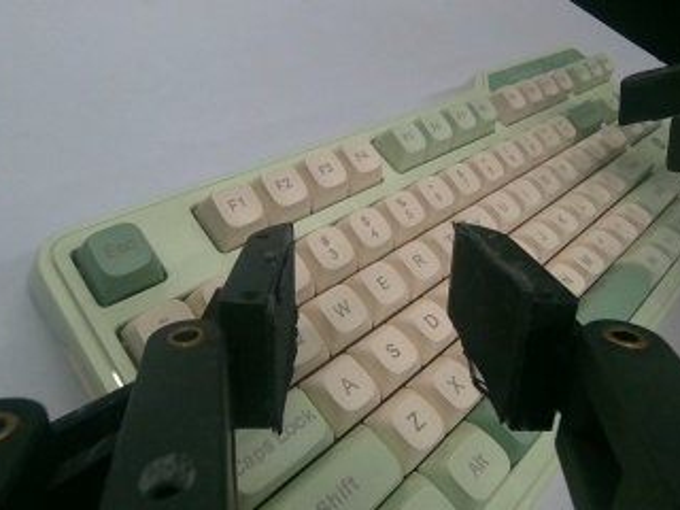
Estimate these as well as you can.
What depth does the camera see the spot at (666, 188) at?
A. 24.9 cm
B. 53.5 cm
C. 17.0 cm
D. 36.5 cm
A. 24.9 cm
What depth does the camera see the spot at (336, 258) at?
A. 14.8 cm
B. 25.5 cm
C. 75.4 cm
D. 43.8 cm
A. 14.8 cm
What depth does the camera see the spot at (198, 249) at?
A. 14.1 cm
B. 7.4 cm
A. 14.1 cm
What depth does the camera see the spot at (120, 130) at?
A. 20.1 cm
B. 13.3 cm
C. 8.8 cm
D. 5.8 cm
A. 20.1 cm
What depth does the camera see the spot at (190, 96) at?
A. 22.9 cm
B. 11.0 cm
A. 22.9 cm
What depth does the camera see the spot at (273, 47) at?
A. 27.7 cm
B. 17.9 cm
A. 27.7 cm
